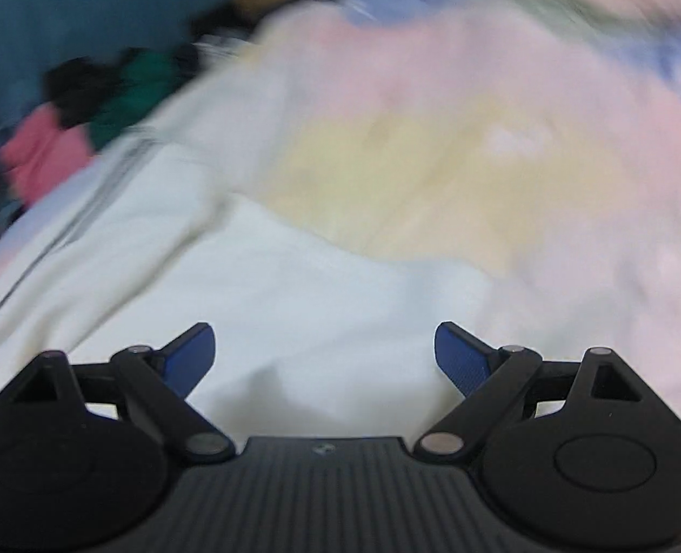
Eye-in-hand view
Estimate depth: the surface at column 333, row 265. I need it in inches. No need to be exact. It's roughly 10 inches from the lens.
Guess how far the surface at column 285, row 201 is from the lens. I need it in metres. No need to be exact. The camera is 0.33 metres from the surface at column 285, row 201.
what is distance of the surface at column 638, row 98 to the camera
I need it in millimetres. Roughly 294 millimetres.
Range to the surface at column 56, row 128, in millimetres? Looks like 976 millimetres.
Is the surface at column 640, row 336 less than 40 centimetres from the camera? Yes.
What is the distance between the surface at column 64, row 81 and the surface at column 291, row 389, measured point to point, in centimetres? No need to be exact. The distance is about 144 centimetres.
